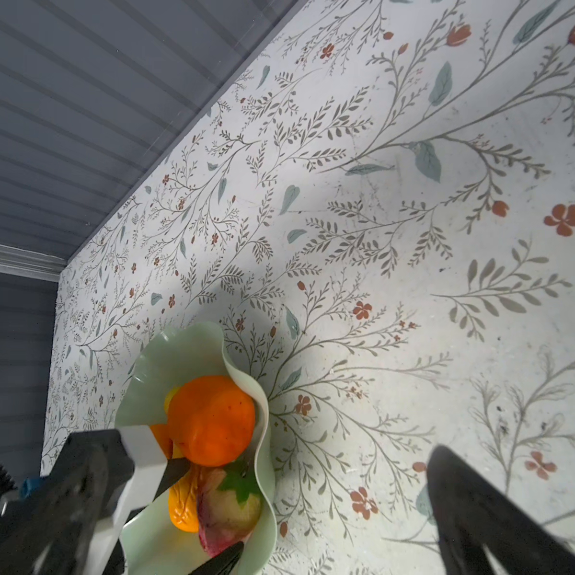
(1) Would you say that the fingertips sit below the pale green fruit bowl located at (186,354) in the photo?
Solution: yes
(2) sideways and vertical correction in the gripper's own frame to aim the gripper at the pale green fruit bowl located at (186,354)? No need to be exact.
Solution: 8 cm to the left and 13 cm down
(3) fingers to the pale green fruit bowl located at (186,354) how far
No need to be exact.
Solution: 25 cm
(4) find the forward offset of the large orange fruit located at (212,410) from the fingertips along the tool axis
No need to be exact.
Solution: 13 cm
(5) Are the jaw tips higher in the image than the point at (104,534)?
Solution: yes
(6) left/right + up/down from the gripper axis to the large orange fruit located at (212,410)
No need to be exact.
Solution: 4 cm to the left and 12 cm down
